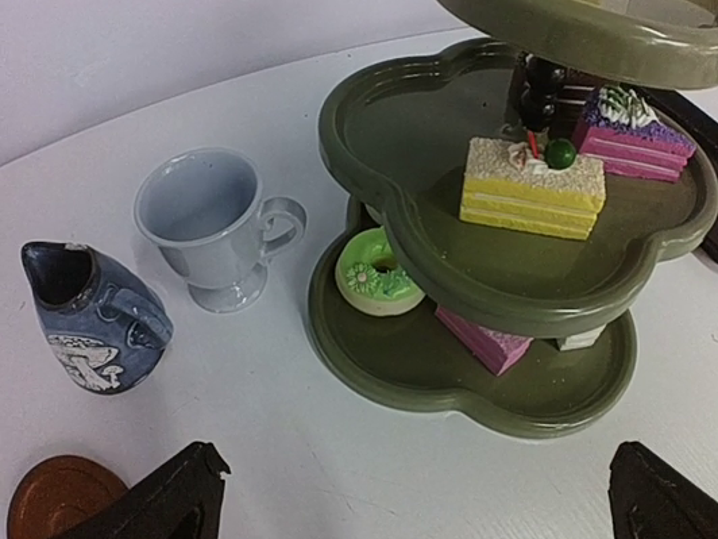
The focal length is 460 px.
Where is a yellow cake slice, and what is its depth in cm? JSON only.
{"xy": [510, 191], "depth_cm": 20.1}
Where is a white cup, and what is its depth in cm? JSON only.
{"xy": [203, 208], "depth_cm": 31.1}
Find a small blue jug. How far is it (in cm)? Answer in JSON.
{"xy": [105, 326], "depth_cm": 23.7}
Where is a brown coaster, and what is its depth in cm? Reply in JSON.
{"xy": [64, 489], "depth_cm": 20.8}
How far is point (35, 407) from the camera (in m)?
0.244
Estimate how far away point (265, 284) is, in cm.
34.0
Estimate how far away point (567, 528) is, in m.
0.243
